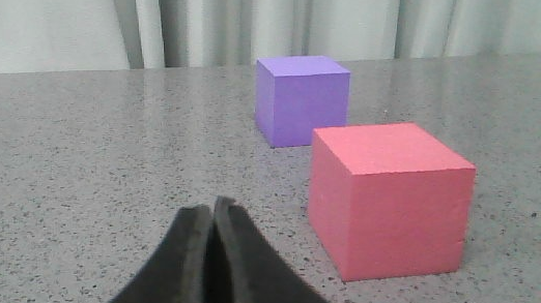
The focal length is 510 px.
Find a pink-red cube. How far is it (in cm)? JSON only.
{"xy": [390, 193], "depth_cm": 23.6}
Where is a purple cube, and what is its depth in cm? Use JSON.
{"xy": [303, 92], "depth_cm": 39.3}
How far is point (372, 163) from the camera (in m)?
0.241
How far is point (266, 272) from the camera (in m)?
0.085
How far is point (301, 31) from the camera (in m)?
0.697
